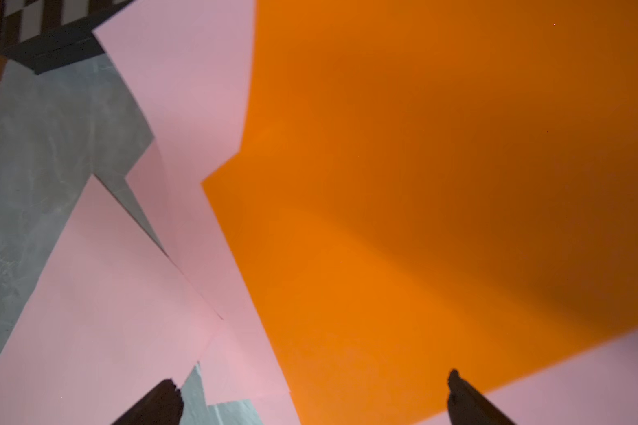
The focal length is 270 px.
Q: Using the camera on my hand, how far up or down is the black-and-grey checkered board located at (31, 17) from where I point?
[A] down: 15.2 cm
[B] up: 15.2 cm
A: B
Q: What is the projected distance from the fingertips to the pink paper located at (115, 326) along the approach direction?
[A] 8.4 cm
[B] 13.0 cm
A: B
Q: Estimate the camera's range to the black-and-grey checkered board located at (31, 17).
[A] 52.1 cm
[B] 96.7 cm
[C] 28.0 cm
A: C
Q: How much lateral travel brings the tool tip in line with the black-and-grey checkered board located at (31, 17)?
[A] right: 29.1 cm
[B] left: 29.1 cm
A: B
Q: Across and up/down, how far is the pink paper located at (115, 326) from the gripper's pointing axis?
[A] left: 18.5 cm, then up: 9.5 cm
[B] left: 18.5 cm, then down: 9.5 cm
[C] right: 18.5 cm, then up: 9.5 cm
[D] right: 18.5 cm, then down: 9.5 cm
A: B
